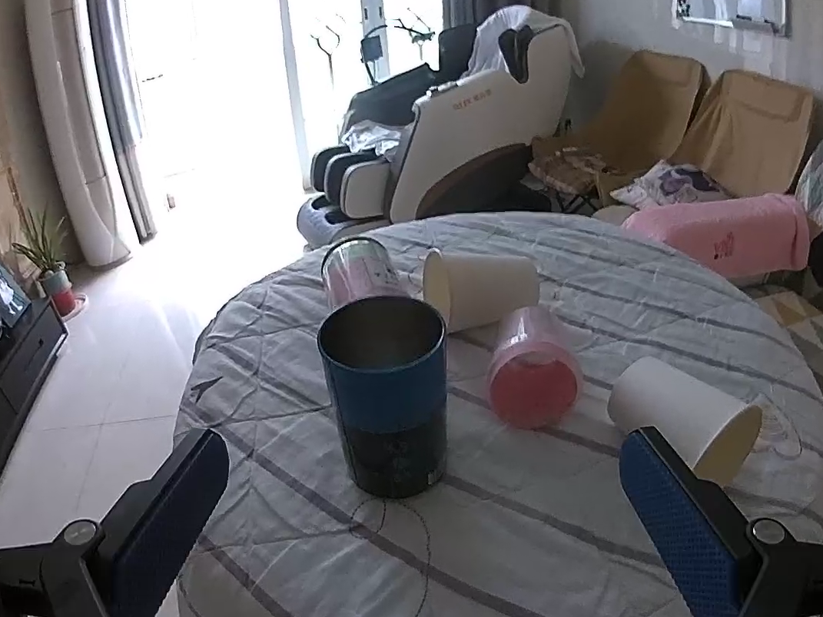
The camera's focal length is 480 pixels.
open gripper how much for the blue cup at pixel (386, 345)?
(a) 11.2 centimetres (b) 5.8 centimetres
b

Give me the depth of the pink towel.
(a) 41.0 centimetres (b) 137.0 centimetres (c) 61.3 centimetres (d) 91.6 centimetres
d

